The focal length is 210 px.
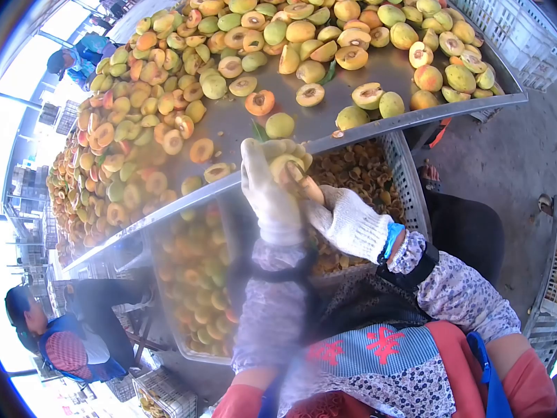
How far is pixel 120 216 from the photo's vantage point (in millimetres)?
443

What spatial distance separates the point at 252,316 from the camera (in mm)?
269

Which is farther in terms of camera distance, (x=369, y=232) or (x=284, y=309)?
(x=284, y=309)

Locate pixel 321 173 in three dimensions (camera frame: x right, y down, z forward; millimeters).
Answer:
(130, -108, 638)

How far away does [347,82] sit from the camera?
0.357 m

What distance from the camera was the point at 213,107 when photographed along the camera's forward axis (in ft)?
1.435

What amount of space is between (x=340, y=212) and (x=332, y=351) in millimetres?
169

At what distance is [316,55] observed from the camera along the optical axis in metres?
0.322

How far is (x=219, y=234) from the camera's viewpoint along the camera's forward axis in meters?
0.556

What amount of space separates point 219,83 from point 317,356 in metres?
0.519

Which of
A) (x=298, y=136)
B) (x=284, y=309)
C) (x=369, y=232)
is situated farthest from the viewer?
(x=298, y=136)

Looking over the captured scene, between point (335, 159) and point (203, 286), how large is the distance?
1.821ft

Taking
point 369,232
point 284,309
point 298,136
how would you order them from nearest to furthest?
point 369,232
point 284,309
point 298,136

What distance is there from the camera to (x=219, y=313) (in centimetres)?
55.7

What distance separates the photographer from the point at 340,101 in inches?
14.24

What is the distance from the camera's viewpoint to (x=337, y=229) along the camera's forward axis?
242mm

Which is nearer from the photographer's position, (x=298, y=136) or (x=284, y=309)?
(x=284, y=309)

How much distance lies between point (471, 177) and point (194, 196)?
821mm

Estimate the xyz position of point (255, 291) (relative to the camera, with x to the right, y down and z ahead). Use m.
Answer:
(-0.031, 0.109, 0.269)

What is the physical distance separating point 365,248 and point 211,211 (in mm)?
442

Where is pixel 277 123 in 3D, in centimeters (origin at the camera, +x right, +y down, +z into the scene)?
(-0.3, -15.0, 35.6)

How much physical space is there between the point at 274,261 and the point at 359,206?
0.123m
